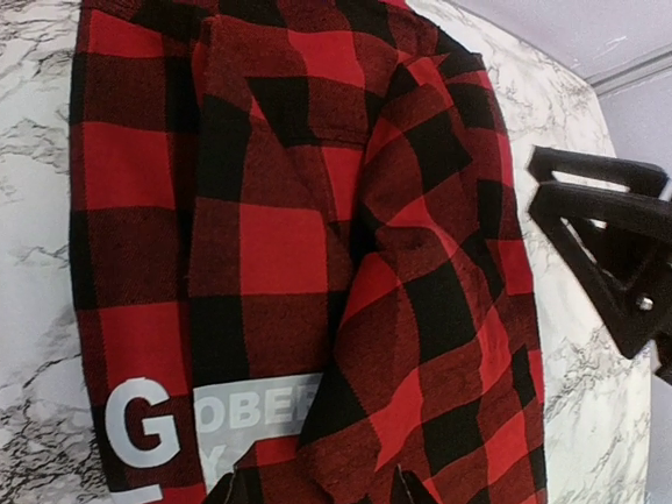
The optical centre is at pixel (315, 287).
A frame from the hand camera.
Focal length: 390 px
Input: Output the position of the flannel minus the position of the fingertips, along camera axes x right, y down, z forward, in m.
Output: (-0.010, -0.092, 0.065)
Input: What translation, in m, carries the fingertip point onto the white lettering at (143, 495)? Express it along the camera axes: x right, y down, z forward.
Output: (-0.070, 0.031, 0.040)
